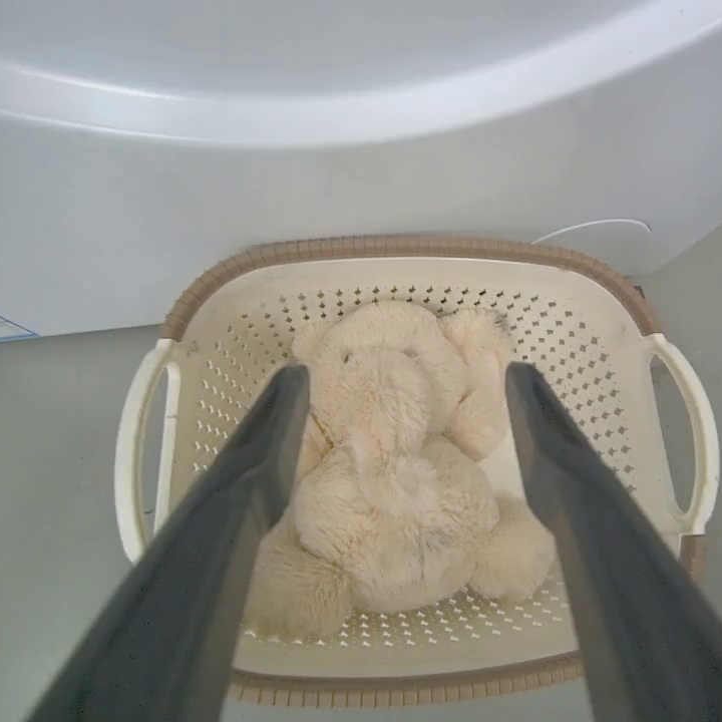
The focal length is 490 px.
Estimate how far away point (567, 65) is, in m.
0.20
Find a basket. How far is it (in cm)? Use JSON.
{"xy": [407, 246], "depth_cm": 30.2}
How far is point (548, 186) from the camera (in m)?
0.28
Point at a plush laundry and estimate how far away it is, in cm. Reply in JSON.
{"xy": [388, 470], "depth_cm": 27.1}
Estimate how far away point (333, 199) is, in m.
0.26
